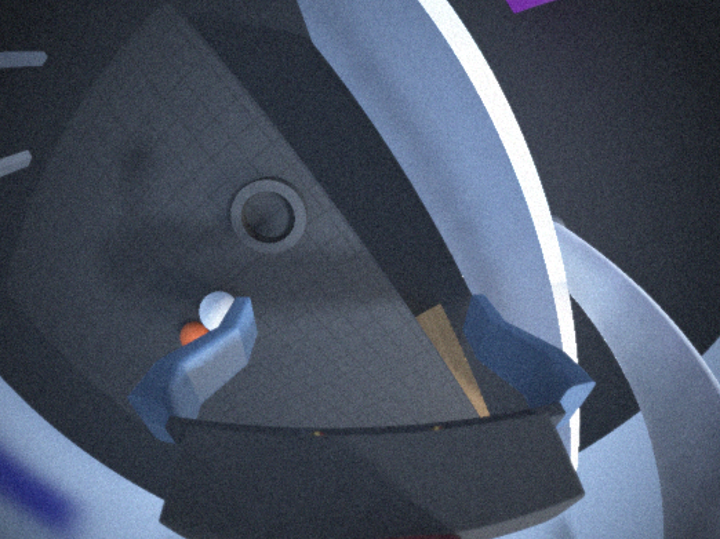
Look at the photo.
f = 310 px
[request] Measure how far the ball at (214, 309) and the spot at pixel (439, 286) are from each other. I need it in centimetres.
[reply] They're about 125.3 cm apart.
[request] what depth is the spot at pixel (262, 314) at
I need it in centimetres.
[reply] Roughly 50.6 cm from the viewpoint.
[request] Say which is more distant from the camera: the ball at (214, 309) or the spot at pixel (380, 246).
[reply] That would be the spot at pixel (380, 246).
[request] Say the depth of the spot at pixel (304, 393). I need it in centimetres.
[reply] Estimated at 60.7 cm.
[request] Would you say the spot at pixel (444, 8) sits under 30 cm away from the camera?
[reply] yes
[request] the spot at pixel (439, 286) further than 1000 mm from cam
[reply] yes
